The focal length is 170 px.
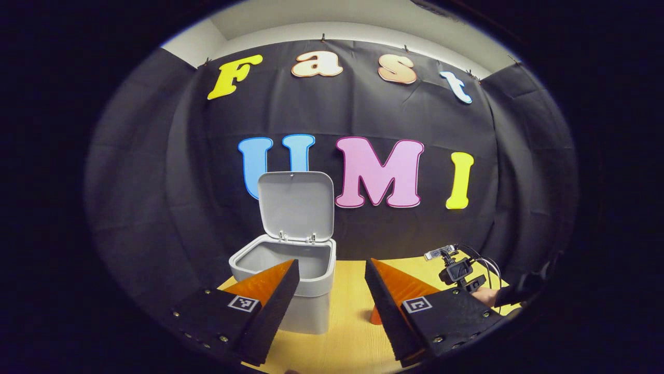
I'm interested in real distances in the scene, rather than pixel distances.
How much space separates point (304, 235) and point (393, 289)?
1.167 ft

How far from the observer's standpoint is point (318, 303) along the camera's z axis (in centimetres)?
24.6

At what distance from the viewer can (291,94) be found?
58.2 centimetres

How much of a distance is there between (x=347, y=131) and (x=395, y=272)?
23.62 inches

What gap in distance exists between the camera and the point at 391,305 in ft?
0.23

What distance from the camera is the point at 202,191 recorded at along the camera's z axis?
669 mm

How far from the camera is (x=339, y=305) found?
0.44m

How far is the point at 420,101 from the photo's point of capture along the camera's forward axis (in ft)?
1.81

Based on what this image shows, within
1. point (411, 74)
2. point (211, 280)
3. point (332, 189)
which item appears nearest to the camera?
point (332, 189)

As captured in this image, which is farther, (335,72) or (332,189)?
(335,72)

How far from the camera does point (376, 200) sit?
0.65m

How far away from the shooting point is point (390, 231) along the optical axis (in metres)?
0.68

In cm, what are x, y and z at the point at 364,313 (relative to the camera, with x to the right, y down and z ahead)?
(10.2, 44.7, 39.0)

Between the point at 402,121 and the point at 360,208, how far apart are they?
44.6 centimetres

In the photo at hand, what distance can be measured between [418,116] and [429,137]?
0.11 m

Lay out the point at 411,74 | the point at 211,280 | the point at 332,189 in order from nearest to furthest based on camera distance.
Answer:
the point at 332,189
the point at 411,74
the point at 211,280

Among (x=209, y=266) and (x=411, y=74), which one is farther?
(x=209, y=266)

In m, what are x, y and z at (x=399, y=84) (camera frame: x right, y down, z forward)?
(0.294, -0.538, 0.546)

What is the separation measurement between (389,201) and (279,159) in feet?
1.61

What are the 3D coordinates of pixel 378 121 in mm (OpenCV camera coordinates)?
(184, -317, 589)

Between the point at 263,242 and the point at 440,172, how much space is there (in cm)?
73.3

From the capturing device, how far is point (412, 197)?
639 millimetres

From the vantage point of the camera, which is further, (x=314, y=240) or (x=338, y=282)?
(x=338, y=282)
